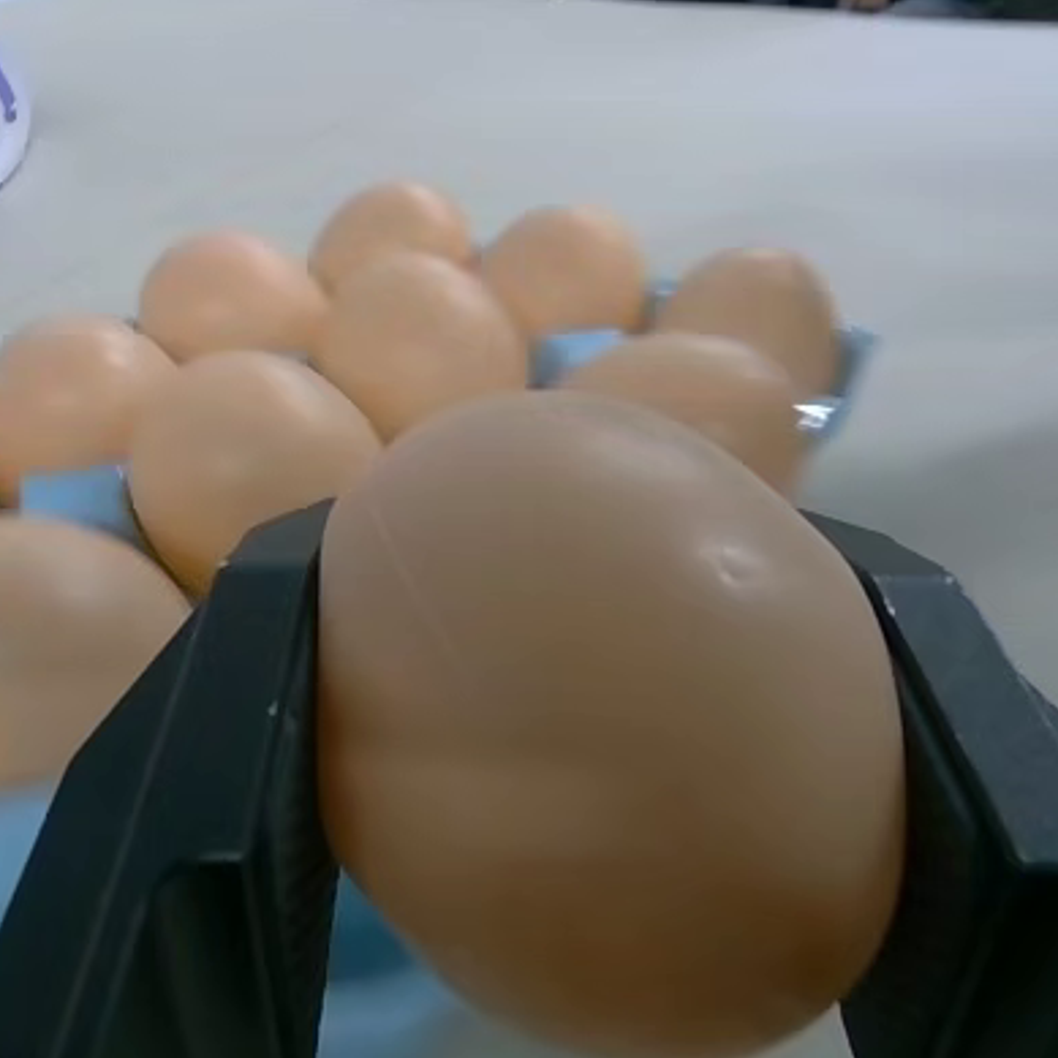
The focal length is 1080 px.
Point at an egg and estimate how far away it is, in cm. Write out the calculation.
Position in the image: (610, 749)
Edges: (319, 730), (898, 730)
Span in pixels = 898 − 319 = 579 px
True span ≈ 3.7 cm
Distance from the camera = focal length × true span ÷ span in pixels = 1080 × 3.7 ÷ 579 = 6.9 cm
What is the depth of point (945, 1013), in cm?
6.1
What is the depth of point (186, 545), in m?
0.160
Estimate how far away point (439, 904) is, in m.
0.068
